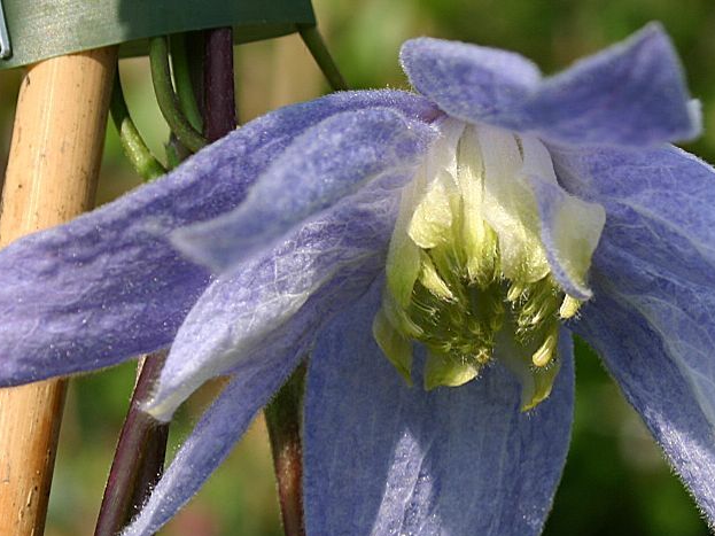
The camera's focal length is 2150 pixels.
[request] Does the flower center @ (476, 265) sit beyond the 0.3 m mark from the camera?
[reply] nope
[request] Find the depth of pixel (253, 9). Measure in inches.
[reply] 6.2 in
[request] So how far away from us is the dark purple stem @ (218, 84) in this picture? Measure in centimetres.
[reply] 16.0 cm
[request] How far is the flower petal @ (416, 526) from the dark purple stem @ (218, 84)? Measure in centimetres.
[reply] 3.6 cm
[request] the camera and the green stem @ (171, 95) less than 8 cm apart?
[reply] nope
